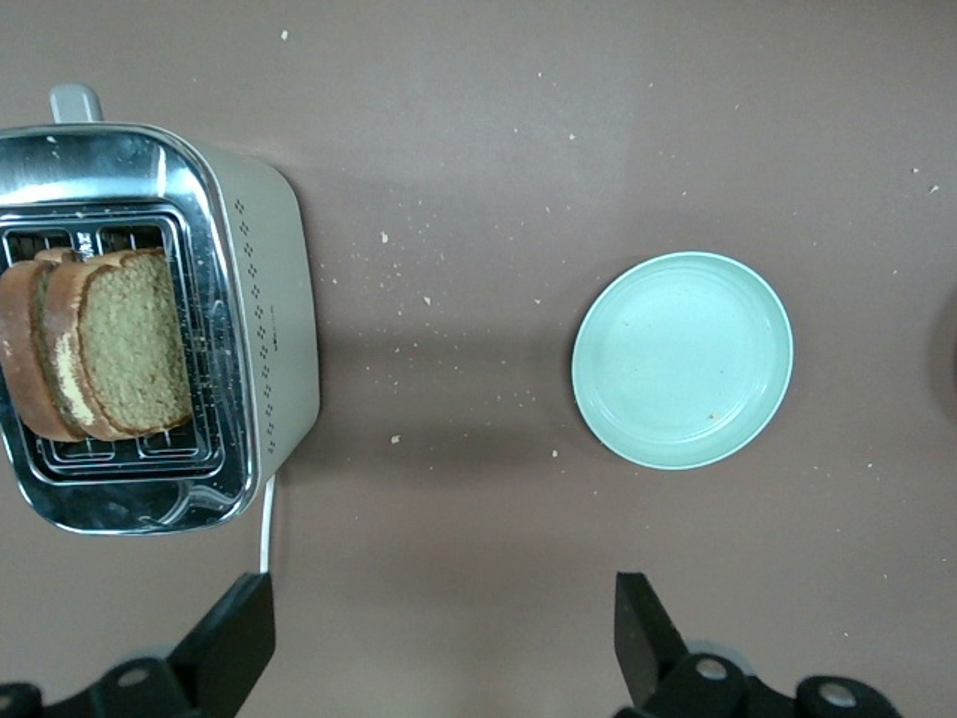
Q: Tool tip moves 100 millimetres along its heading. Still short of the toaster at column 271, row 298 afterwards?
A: Yes
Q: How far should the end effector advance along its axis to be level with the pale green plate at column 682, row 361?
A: Approximately 14.7 inches
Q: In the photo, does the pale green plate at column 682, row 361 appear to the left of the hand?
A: No
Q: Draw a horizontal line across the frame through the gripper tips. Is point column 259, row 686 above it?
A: No
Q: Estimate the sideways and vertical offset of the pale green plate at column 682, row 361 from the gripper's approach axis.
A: Right by 7.6 inches, up by 1.3 inches
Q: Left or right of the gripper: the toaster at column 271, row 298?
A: Left
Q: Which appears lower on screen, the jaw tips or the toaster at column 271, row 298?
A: The jaw tips
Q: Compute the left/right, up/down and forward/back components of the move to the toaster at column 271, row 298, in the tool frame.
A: Left by 5.3 inches, up by 3.4 inches, forward by 9.4 inches
